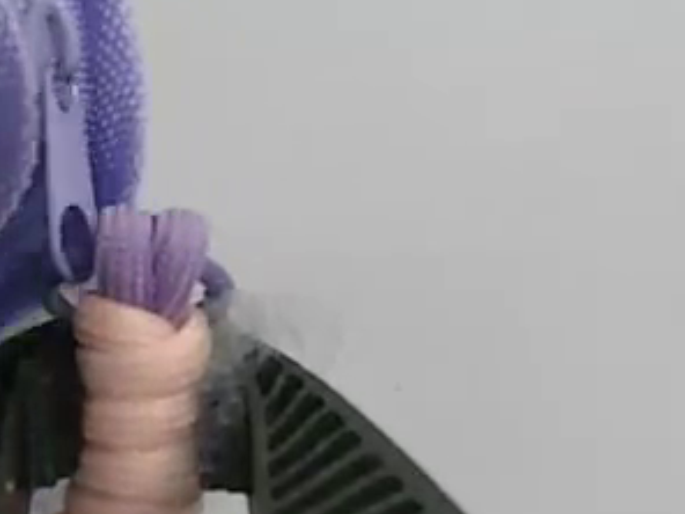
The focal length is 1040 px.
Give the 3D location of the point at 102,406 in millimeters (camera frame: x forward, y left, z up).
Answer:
(109, 25, -16)

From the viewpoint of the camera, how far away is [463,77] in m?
0.483

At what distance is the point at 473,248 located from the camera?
50.3cm

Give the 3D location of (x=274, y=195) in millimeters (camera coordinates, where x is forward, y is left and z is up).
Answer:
(519, 34, 30)

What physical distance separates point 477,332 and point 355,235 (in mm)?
73

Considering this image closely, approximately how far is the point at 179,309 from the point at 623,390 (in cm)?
42.2

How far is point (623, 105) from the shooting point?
1.546ft

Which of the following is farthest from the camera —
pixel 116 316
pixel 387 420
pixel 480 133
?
pixel 387 420

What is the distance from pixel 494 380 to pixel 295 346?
0.320ft

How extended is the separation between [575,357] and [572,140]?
0.101m

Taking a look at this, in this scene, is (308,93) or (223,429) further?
(308,93)

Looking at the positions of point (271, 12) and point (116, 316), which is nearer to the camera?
point (116, 316)

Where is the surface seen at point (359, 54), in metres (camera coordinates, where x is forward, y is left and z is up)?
(0.491, -0.009, 0.096)

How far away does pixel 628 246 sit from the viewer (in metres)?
0.487

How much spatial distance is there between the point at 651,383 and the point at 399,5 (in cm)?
20.5

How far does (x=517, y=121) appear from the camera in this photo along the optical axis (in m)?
0.483

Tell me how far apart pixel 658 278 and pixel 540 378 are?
0.071 m

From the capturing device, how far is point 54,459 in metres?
0.113

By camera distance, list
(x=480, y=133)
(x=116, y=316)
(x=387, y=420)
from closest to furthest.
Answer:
(x=116, y=316), (x=480, y=133), (x=387, y=420)

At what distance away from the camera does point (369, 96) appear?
19.49 inches

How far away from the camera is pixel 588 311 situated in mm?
499

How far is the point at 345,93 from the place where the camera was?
19.58 inches
